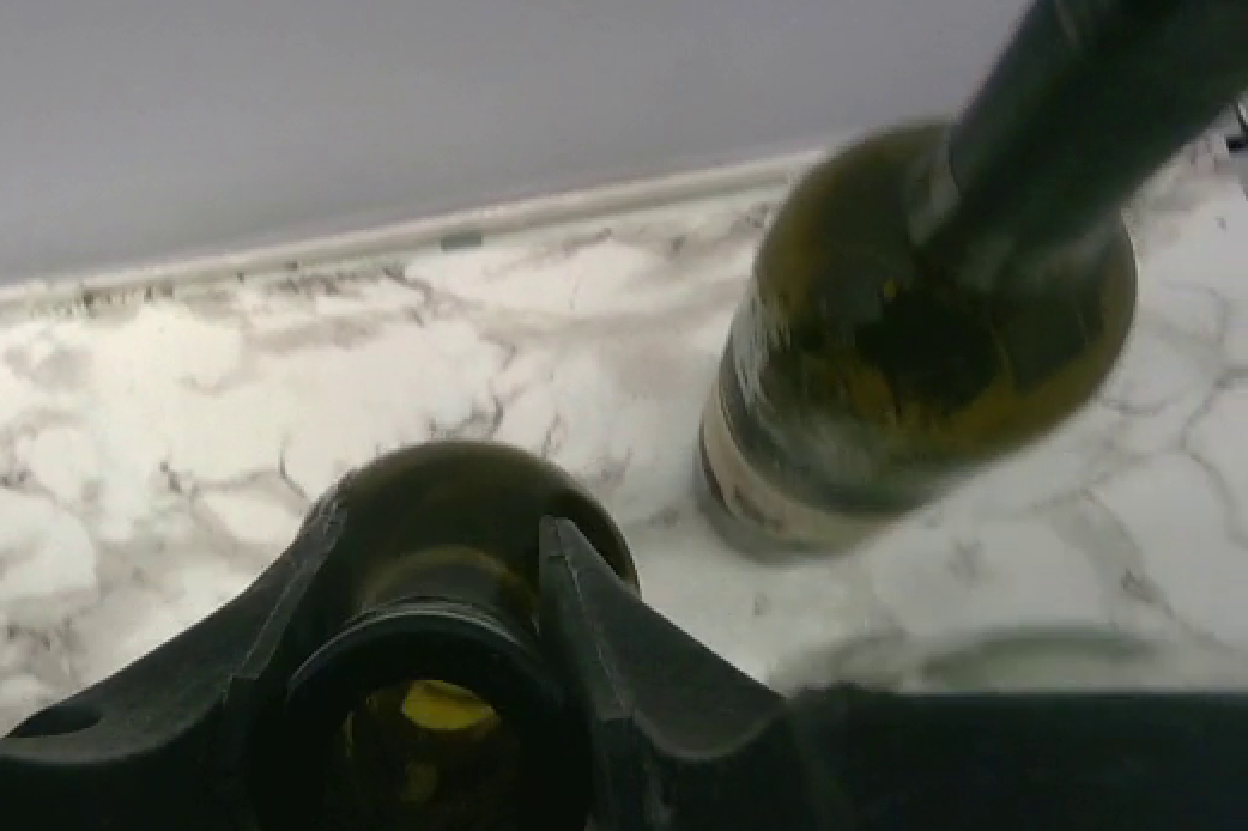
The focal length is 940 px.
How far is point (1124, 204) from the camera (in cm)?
13.4
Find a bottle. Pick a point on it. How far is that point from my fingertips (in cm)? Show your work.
Where the fingertips would meet: pixel (451, 542), depth ≈ 14.9 cm
Bottle: pixel (942, 298), depth ≈ 16.6 cm
Forward = object depth − fingertip depth = 16.6 − 14.9 = 1.7 cm
Right of the fingertips ≈ 8.7 cm
Down from the fingertips ≈ -4.1 cm
Straight-line distance = √(forward² + right² + down²) = √(1.7² + 8.7² + (-4.1)²) = 9.8 cm
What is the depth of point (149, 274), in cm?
43.2
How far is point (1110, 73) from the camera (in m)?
0.11
